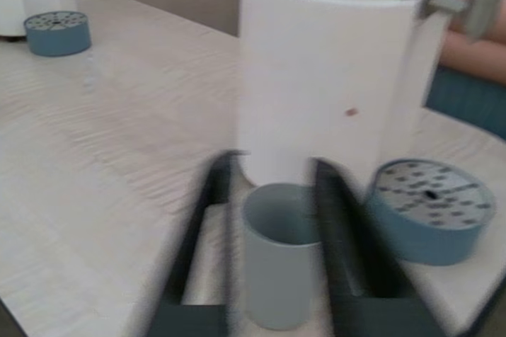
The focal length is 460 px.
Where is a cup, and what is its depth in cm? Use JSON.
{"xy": [280, 255], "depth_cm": 34.0}
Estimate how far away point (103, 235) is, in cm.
50.1
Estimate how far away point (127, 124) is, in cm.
71.2
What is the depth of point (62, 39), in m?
0.939
